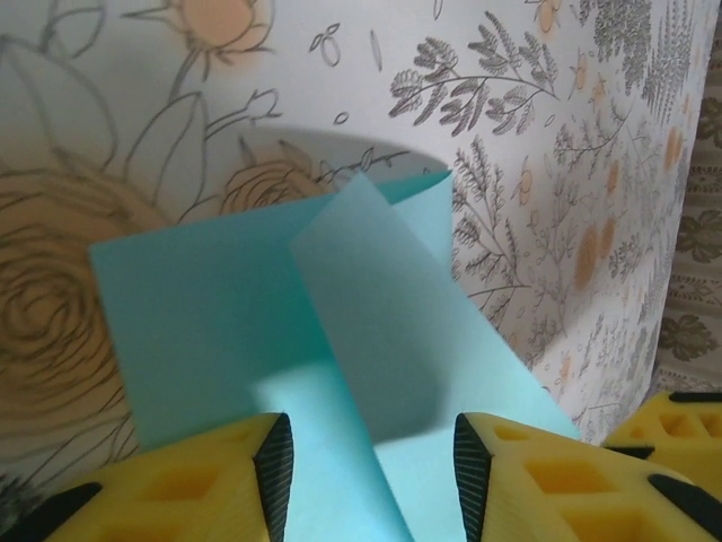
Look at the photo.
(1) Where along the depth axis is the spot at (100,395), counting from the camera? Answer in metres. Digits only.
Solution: 0.070
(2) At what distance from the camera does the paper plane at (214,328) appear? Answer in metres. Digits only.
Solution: 0.083
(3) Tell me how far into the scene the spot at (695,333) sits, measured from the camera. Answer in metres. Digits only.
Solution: 0.575
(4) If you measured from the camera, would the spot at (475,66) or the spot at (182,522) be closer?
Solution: spot at (182,522)
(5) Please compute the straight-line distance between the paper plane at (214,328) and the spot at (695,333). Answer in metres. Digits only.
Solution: 0.681
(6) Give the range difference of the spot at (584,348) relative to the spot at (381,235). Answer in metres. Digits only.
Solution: 0.193
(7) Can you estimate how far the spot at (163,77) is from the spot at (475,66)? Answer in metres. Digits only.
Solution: 0.097
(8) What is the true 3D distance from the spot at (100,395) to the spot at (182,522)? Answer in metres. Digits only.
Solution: 0.027
